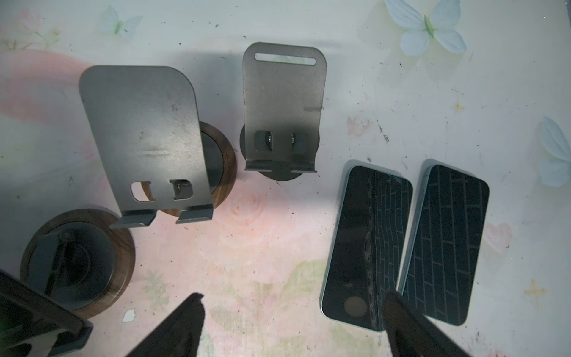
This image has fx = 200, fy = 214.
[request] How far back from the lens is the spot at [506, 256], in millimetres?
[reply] Roughly 224 mm
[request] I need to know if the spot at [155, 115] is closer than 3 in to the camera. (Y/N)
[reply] N
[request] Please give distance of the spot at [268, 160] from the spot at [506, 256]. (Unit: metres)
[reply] Roughly 0.281 m
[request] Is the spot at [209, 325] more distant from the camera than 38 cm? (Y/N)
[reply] N
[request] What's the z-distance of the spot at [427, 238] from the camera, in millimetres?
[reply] Roughly 210 mm
